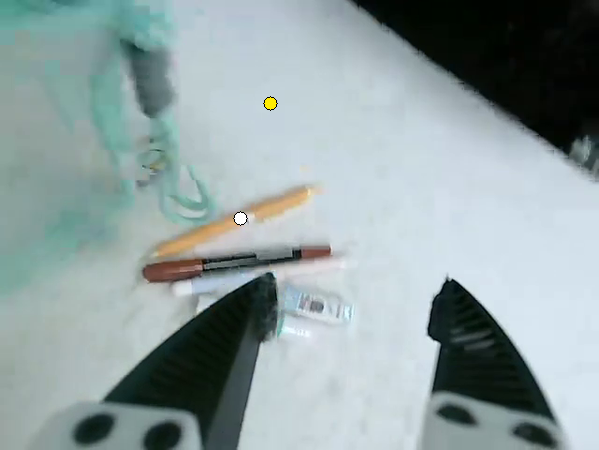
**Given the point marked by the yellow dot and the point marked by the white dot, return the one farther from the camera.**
the point marked by the yellow dot

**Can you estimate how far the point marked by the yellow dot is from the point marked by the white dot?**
~0.120 m

